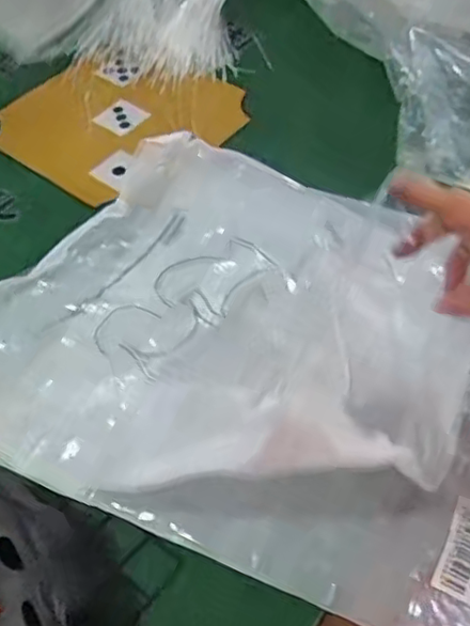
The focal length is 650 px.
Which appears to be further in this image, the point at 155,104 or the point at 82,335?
the point at 155,104

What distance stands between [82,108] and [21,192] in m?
0.129

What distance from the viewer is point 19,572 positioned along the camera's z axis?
1.085 ft

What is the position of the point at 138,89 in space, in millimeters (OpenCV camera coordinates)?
(-102, -233, 709)

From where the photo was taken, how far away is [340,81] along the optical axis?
0.706 m

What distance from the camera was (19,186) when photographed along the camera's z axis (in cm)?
62.6

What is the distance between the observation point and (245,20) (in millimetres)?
816

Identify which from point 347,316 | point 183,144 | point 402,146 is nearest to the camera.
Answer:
point 347,316

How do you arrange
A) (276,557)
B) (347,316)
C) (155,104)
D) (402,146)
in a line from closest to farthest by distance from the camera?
1. (276,557)
2. (347,316)
3. (402,146)
4. (155,104)

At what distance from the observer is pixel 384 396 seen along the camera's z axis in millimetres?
432

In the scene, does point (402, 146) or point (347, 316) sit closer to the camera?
point (347, 316)

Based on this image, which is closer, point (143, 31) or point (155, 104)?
point (155, 104)

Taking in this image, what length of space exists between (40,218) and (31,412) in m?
0.219

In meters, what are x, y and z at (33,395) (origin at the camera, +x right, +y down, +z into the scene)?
(-0.141, 0.059, 0.454)

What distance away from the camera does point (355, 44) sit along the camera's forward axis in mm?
746

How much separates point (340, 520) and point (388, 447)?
0.055 metres

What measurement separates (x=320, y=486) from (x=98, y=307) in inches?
8.80

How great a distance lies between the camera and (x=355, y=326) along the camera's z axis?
473mm

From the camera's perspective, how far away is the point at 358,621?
1.204ft

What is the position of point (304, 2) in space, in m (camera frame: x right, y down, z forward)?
(0.081, -0.354, 0.782)

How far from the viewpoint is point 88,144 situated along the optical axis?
2.184 ft

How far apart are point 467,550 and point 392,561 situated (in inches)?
1.92

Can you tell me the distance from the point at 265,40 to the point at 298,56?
57 mm
